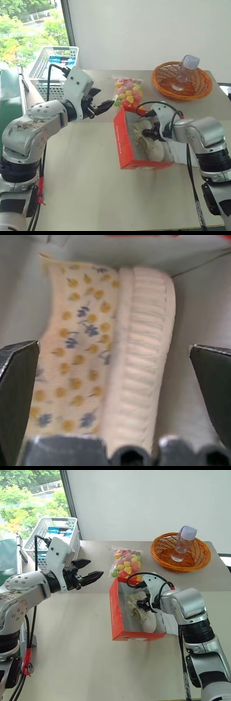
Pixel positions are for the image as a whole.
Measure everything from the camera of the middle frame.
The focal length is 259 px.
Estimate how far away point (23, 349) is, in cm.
8.4
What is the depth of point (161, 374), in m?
0.148
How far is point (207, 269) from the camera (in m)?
0.141
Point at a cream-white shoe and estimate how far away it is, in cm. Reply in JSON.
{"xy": [87, 347], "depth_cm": 14.7}
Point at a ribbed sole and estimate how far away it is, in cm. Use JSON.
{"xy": [143, 347], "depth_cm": 14.5}
